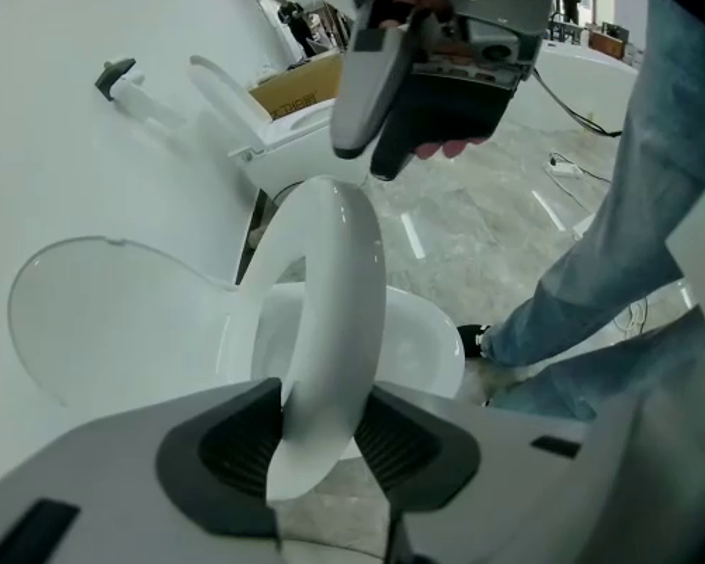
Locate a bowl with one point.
(426, 345)
